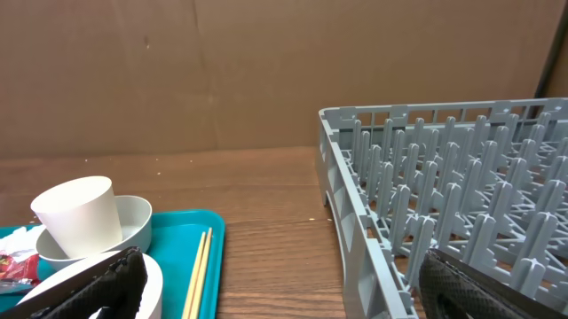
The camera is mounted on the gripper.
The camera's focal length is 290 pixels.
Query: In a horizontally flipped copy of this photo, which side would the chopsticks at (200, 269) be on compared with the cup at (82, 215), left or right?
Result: left
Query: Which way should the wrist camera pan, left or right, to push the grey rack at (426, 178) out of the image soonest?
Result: left
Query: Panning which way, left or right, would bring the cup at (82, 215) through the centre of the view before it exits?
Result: left
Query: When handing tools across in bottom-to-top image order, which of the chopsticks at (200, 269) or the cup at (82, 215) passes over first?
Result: the chopsticks
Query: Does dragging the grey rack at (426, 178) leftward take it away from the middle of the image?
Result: no
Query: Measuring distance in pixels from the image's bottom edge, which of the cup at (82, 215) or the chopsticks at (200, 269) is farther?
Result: the cup
